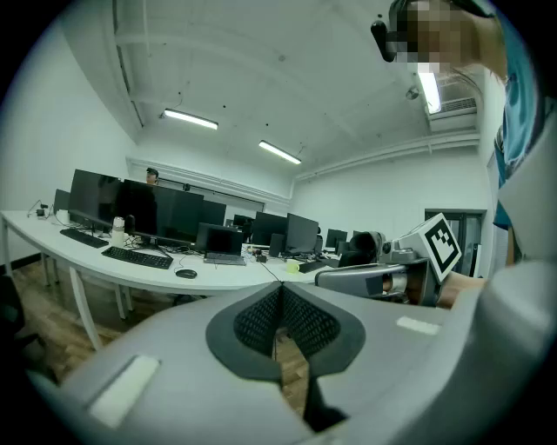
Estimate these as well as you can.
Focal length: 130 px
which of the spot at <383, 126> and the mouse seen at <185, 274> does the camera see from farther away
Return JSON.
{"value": "spot at <383, 126>"}
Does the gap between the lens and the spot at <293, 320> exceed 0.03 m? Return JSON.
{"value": true}
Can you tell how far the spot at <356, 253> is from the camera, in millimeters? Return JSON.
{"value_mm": 812}
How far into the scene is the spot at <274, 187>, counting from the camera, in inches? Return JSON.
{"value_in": 165.6}
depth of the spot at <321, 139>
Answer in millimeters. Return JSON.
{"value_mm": 2834}
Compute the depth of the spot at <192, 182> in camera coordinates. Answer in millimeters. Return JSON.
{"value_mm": 3067}
